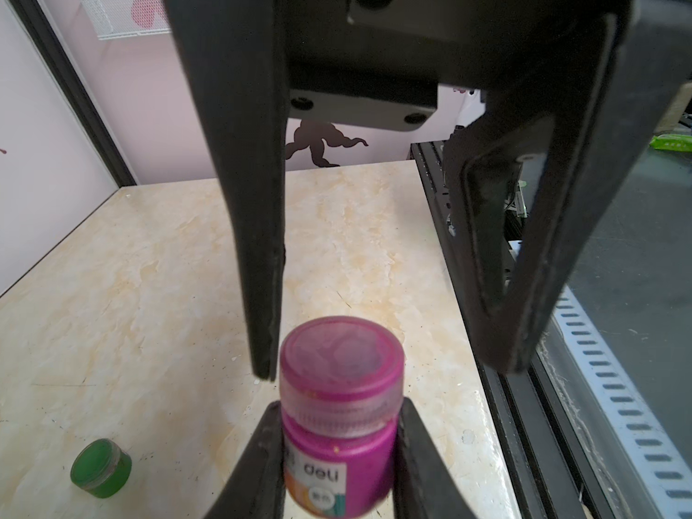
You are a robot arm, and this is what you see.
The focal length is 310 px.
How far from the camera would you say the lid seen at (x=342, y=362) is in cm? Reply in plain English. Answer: Maybe 8.1 cm.
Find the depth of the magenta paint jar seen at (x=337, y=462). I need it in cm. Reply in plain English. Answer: The camera is 7.7 cm from the magenta paint jar seen at (x=337, y=462).
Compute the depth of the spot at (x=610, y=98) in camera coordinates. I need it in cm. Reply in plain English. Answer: It's roughly 6.3 cm from the lens.
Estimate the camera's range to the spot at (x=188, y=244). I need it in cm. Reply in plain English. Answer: Somewhere near 53.5 cm.
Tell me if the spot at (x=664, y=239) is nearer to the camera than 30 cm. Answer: no
